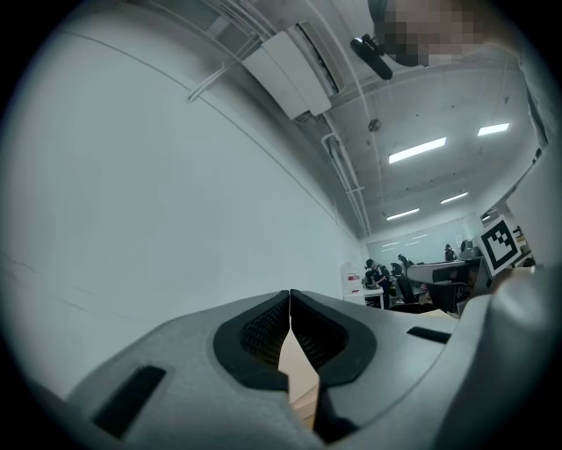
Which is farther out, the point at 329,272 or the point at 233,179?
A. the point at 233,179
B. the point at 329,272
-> B.
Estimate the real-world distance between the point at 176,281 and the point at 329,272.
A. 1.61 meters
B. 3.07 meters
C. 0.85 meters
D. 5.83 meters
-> A.
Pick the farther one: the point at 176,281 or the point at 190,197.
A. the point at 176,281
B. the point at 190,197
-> B.
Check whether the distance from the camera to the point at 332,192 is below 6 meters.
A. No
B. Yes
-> B.
